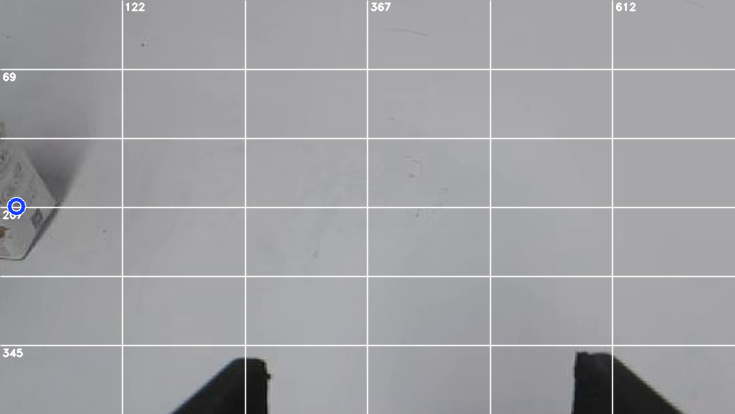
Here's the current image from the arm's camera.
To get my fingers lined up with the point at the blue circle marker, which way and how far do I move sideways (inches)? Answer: left by 10
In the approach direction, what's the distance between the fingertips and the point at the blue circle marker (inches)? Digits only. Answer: 11
